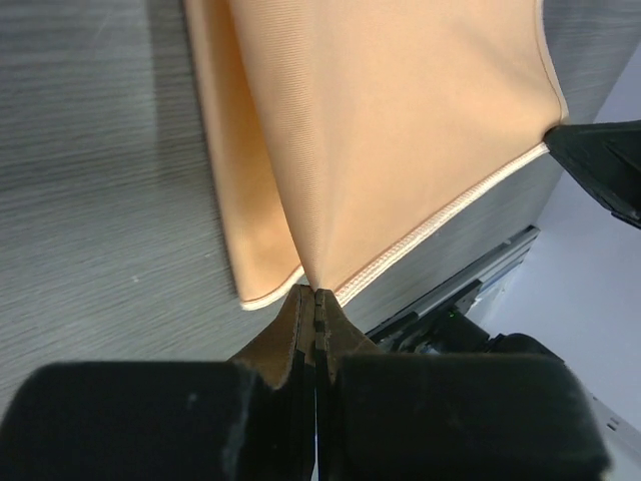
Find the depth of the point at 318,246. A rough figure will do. roughly 15cm
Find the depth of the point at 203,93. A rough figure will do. roughly 14cm
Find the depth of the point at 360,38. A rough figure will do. roughly 17cm
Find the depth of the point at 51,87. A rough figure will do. roughly 11cm
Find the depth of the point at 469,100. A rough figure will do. roughly 23cm
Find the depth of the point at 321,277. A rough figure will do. roughly 15cm
